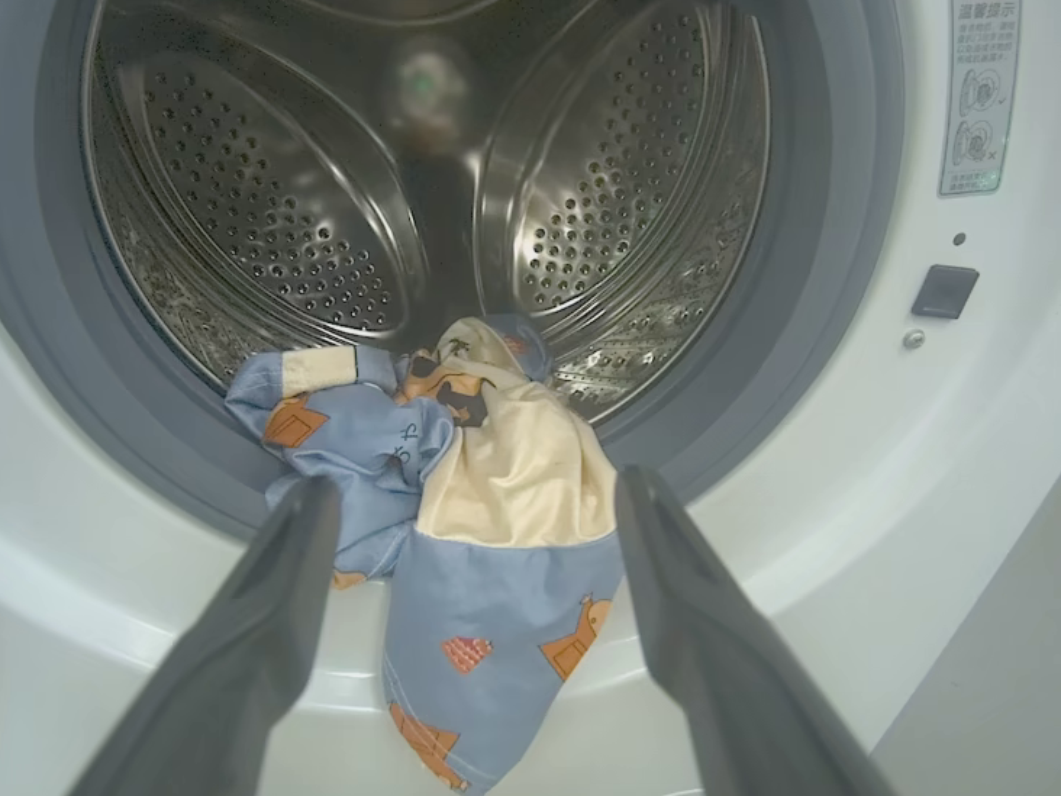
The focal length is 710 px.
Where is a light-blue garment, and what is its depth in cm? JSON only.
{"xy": [493, 608], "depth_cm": 30.8}
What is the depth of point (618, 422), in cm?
38.1
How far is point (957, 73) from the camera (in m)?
0.24
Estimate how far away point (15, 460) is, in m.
0.28
